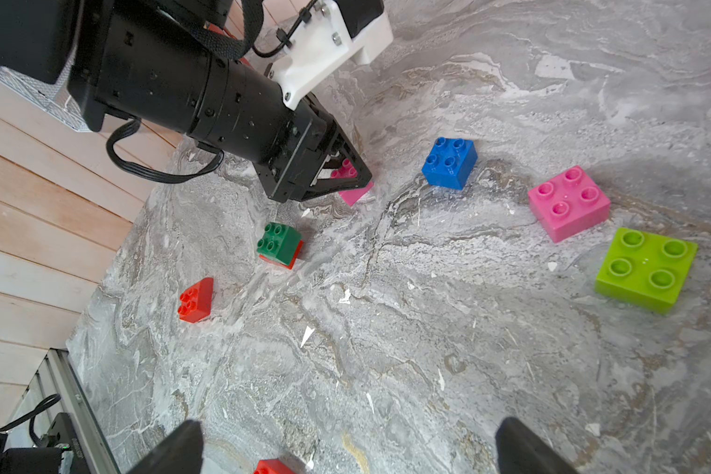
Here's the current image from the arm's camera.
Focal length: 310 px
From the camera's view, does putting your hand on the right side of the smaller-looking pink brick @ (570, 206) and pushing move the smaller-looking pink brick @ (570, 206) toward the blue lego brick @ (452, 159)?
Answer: yes
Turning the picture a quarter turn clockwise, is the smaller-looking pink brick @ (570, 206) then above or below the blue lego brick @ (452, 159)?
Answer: below
